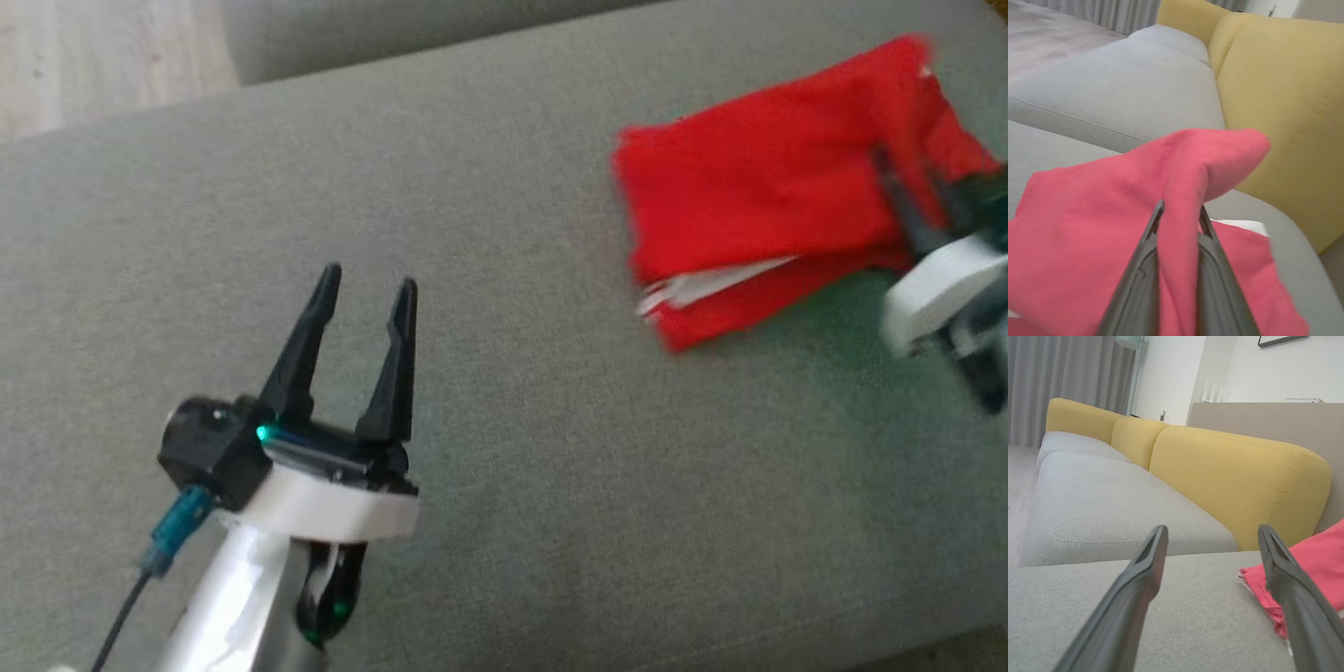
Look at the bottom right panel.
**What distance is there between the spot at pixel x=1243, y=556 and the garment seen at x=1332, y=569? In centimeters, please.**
25.2 cm

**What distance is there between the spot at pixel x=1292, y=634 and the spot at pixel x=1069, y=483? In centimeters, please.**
83.0 cm

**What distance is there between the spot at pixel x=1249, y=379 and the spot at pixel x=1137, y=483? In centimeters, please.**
127.7 cm

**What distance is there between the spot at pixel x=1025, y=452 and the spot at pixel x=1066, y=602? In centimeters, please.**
296.0 cm

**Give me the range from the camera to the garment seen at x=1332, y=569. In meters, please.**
0.273 m

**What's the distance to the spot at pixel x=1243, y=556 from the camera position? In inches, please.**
20.4 in

